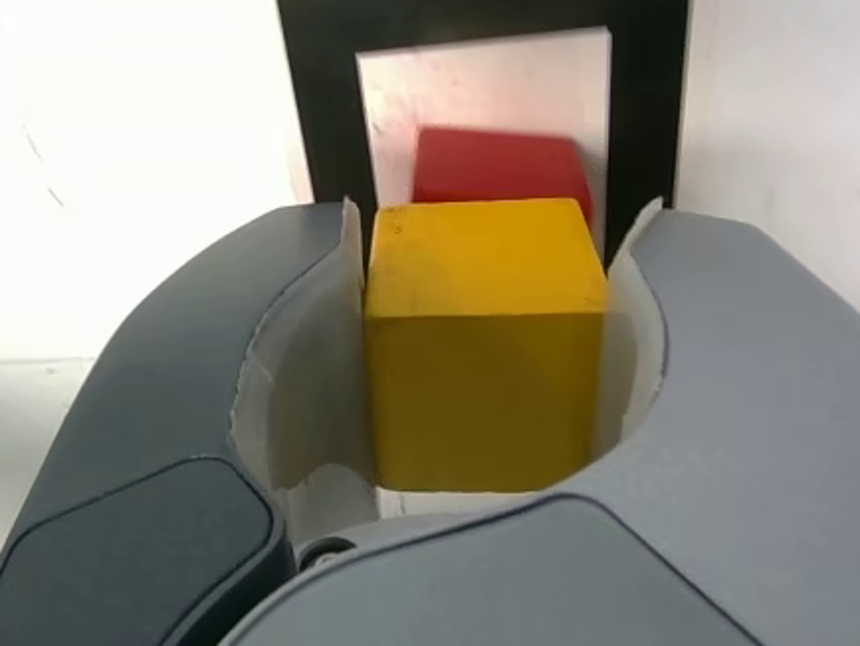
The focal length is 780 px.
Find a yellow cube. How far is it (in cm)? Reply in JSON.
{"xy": [488, 296], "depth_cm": 11.8}
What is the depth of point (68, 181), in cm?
22.4
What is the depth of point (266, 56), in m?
0.197
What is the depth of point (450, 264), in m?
0.126
